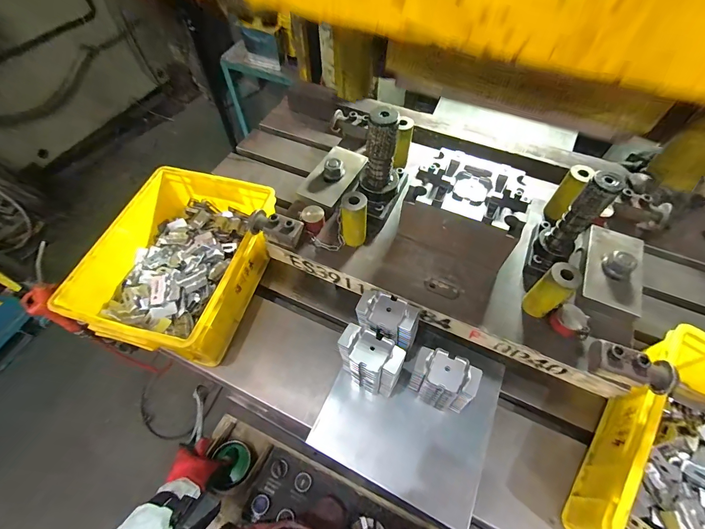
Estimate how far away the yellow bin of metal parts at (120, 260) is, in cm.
64.5
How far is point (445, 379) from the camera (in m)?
0.503
